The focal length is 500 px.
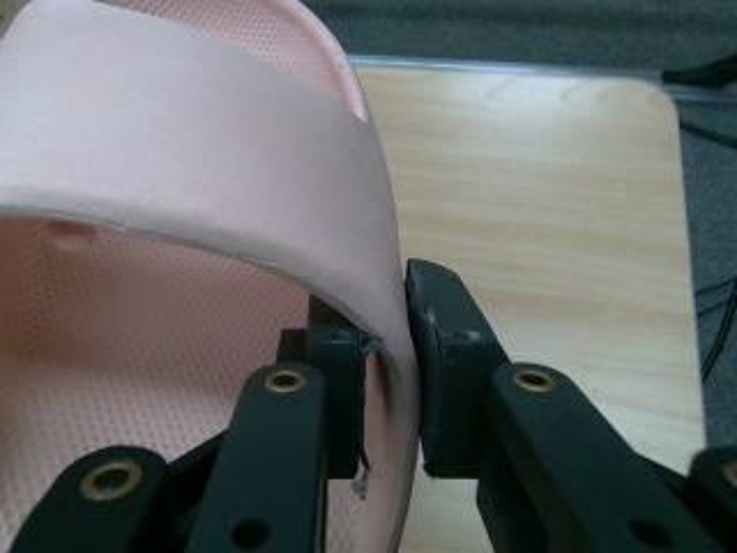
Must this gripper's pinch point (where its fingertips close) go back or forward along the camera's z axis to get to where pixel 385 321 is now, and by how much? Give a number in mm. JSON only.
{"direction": "back", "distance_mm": 31}

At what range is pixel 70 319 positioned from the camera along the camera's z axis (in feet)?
0.48

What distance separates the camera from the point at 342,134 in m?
0.11

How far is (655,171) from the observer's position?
10.82 inches

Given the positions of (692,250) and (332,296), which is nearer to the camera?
(332,296)

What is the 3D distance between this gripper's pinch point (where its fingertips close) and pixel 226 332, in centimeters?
6.8

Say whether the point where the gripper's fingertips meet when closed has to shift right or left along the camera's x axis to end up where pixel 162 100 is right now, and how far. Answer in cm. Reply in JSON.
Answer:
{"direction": "left", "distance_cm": 3.7}

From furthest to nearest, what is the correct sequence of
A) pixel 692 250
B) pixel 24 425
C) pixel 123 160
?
pixel 692 250 > pixel 24 425 > pixel 123 160

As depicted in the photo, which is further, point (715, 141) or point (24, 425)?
point (715, 141)

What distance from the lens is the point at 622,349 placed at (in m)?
0.24

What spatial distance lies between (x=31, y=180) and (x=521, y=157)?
0.859 feet

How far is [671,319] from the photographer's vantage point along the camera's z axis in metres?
0.24

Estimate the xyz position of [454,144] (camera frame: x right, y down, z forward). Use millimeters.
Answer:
(50, -77, 294)

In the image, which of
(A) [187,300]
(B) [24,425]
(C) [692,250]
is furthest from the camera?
(C) [692,250]

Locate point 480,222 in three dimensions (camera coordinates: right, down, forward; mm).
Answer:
(59, -29, 271)

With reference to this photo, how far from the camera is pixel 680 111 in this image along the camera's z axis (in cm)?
109.3

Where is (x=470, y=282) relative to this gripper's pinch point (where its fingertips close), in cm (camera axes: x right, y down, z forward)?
(4.9, -0.4, 14.4)

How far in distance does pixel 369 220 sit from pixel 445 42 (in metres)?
1.28

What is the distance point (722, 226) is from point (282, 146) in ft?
3.68

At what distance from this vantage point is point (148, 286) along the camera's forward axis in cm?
15.9

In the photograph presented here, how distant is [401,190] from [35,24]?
209 millimetres

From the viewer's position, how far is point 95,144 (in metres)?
0.07

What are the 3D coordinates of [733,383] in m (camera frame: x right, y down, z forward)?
(0.603, 0.178, 0.860)

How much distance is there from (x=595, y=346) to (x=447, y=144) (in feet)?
0.45

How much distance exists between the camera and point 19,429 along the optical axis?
0.12m

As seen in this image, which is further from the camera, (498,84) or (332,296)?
(498,84)
